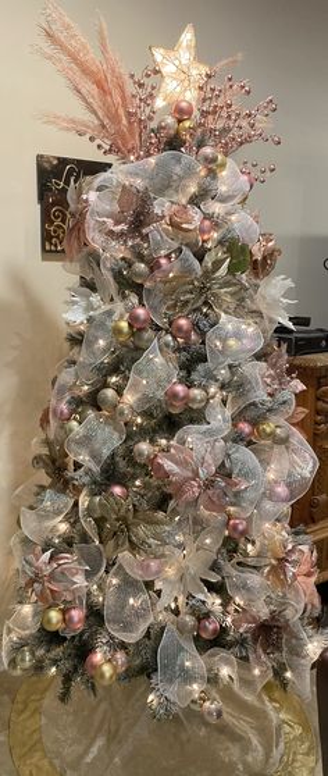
(1) Report the point-to-point distance between the star-shaped tree topper at <179, 70> and the glitter poinsettia flower at <196, 476>. A rough figure will do. Answer in a sentence.
Solution: The straight-line distance between the star-shaped tree topper at <179, 70> and the glitter poinsettia flower at <196, 476> is 124 cm.
(2) How far is the star-shaped tree topper at <179, 70> from me, looking through this camera? A rough figure will do. Answer in a sentence.
Solution: Judging by eye, the star-shaped tree topper at <179, 70> is 276 cm from the camera.
(3) is the dark framed wall sign at <57, 198> more distant from the lens than the glitter poinsettia flower at <196, 476>
Solution: yes
